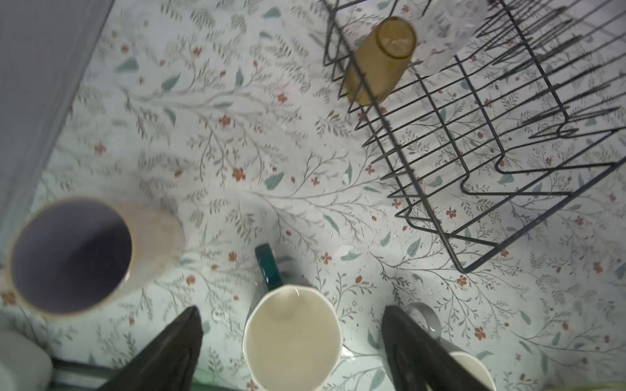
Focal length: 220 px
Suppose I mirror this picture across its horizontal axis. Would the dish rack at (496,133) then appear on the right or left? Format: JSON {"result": "right"}
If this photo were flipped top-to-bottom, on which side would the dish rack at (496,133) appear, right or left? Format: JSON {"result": "right"}
